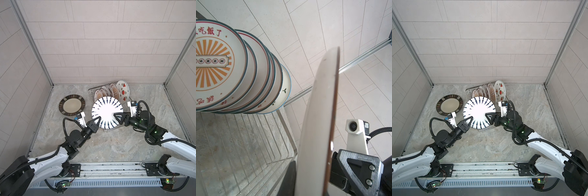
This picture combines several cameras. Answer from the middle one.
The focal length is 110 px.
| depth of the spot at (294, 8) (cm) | 49.6 |
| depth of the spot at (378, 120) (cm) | 66.6 |
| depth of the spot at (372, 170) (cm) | 15.9 |
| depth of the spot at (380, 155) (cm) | 59.2 |
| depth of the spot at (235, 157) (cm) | 29.7 |
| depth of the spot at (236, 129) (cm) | 35.1 |
